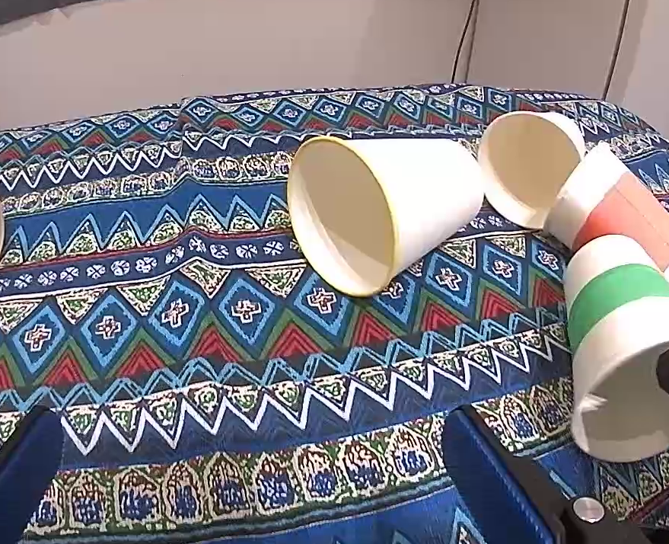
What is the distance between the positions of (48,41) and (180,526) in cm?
101.7

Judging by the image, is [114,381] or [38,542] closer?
[38,542]

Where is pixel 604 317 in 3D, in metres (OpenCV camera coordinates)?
(0.113, 0.018, 0.171)

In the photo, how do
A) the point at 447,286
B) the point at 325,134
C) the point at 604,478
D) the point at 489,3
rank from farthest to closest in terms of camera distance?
1. the point at 489,3
2. the point at 325,134
3. the point at 447,286
4. the point at 604,478

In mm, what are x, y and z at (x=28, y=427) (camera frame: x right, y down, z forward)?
(-67, 35, 84)

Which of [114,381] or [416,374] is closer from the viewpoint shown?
[114,381]

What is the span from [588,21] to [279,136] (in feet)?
2.62

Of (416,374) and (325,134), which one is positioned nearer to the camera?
(416,374)

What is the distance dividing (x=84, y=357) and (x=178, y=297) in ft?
0.18

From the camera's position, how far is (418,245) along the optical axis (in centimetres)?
21.2

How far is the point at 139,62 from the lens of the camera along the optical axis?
2.913 feet

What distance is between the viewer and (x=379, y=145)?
0.21 meters

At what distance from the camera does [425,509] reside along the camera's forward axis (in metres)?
0.16

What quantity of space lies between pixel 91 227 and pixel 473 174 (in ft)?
0.72

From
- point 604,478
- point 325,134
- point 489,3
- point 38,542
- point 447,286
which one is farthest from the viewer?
point 489,3

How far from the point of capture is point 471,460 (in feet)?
0.32

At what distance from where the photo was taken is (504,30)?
3.232 feet

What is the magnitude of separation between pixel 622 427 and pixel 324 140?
0.605 feet

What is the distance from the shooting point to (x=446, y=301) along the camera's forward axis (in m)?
0.24

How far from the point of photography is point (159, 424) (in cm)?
17.0

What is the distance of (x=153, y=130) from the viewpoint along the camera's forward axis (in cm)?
33.7

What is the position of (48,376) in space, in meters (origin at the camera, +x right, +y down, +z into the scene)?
(-0.125, 0.047, 0.176)

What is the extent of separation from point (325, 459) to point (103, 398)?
0.312 feet
